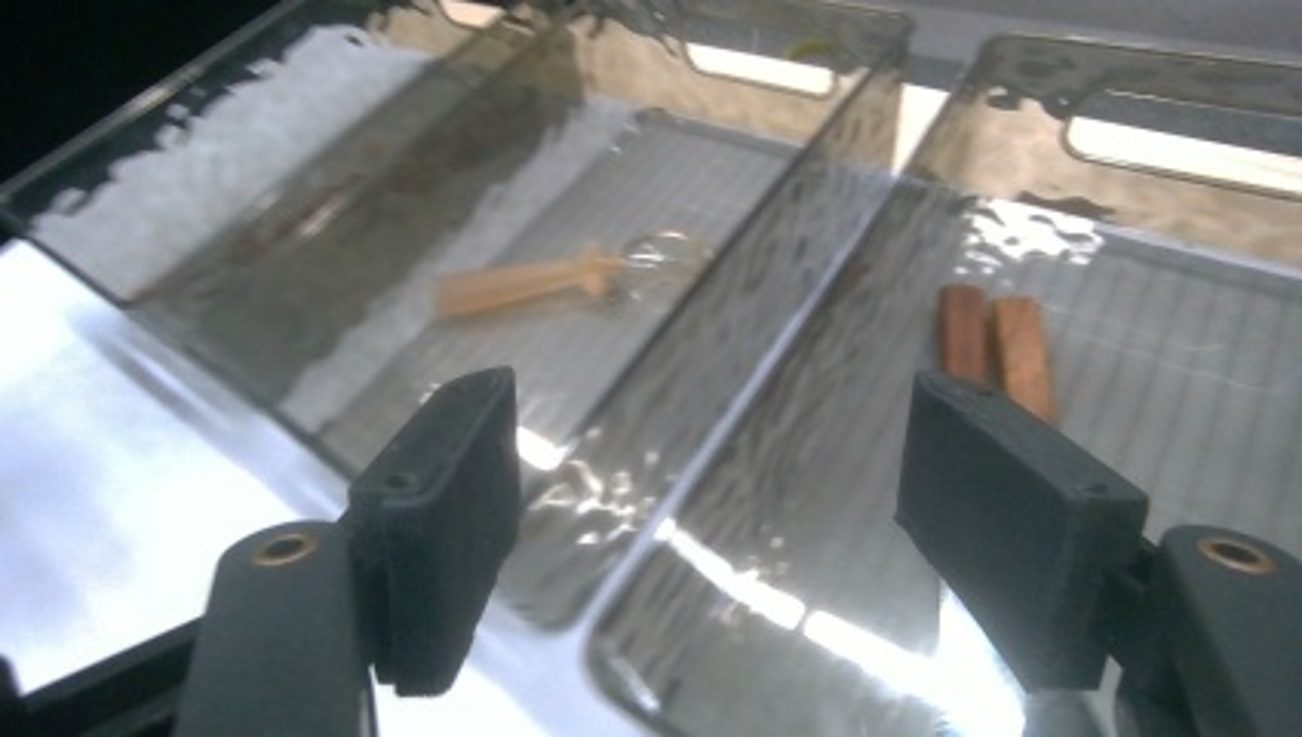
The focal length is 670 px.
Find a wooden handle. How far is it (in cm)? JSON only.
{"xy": [1017, 323], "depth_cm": 24.2}
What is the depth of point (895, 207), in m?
0.215
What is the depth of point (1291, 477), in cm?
21.0
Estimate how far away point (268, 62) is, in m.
0.387
